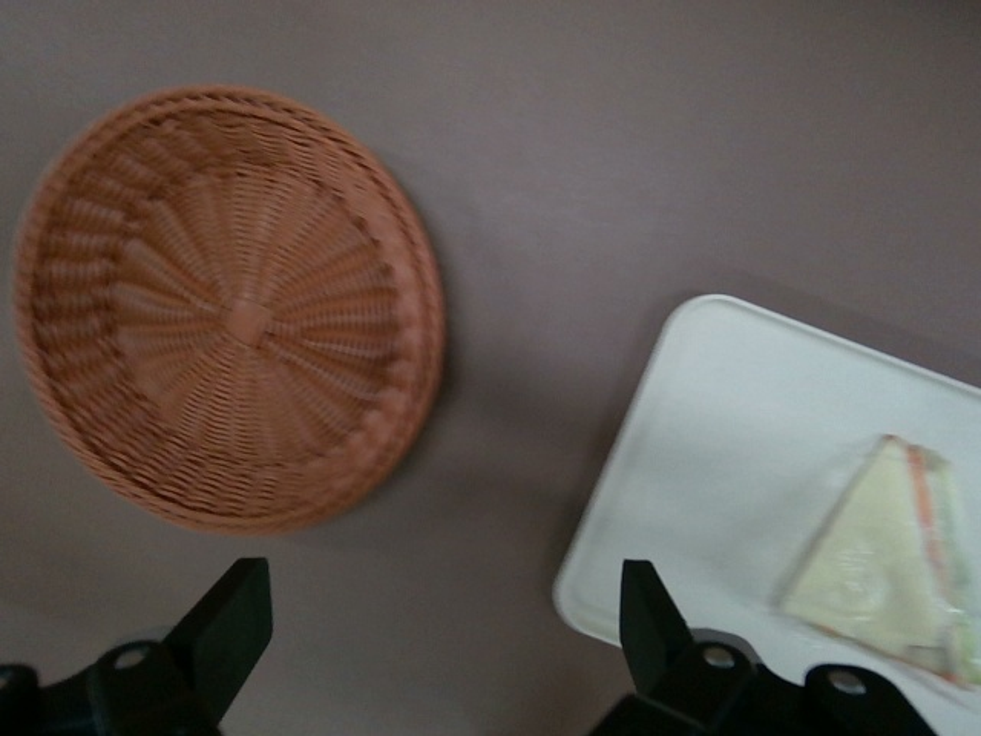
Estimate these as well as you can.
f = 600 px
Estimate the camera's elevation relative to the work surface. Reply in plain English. It's 423 mm up.
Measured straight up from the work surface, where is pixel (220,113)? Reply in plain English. It's 51 mm up.
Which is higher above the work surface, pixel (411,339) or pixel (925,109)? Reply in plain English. It's pixel (411,339).
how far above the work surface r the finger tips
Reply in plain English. The tips are 272 mm up.
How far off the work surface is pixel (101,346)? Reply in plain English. Its height is 22 mm.
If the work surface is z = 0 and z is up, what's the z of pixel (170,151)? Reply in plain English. It's 33 mm up.
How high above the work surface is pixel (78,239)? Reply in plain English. It's 36 mm up.
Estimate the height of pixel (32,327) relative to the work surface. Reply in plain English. It's 56 mm up.
